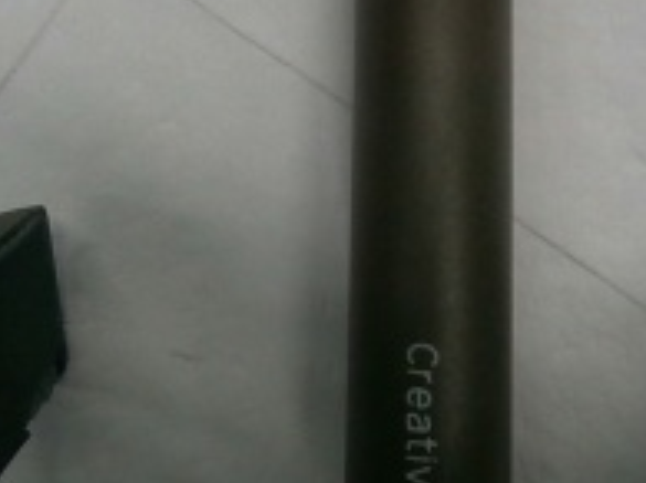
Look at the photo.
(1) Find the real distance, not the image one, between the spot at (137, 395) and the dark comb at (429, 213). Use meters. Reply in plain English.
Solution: The distance of the spot at (137, 395) from the dark comb at (429, 213) is about 0.048 m.
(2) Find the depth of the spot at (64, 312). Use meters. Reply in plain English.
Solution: The spot at (64, 312) lies at roughly 0.098 m from the camera.
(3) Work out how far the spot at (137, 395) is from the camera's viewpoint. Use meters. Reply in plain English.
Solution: The camera is separated from the spot at (137, 395) by 0.099 m.
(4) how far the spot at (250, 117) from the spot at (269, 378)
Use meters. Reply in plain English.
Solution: The actual distance between the spot at (250, 117) and the spot at (269, 378) is close to 0.035 m.
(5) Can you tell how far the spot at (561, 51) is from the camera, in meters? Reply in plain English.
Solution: Looking through the camera, the spot at (561, 51) is about 0.094 m away.
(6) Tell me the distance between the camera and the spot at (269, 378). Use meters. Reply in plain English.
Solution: The range from the camera to the spot at (269, 378) is 0.098 m.
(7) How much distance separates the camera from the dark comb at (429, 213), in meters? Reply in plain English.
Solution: Measured from the camera, the dark comb at (429, 213) is 0.078 m away.
